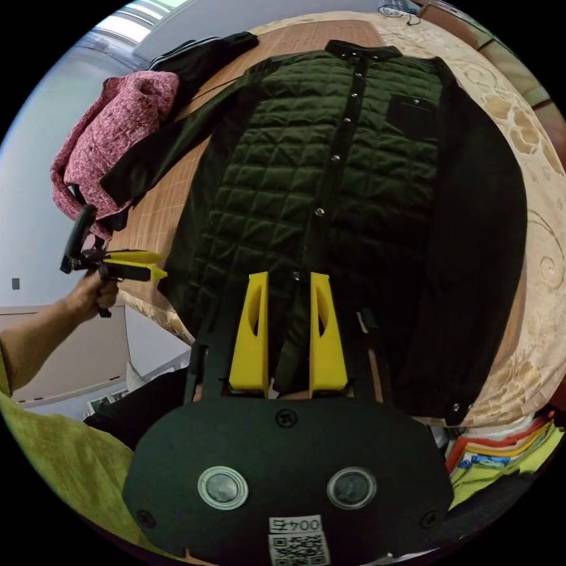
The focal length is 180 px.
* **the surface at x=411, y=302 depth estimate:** 6.9 inches
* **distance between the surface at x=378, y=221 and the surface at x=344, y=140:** 5.5 inches
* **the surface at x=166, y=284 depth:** 13.0 inches
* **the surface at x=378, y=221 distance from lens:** 7.6 inches
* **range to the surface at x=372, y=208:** 7.7 inches
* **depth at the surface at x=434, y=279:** 6.4 inches
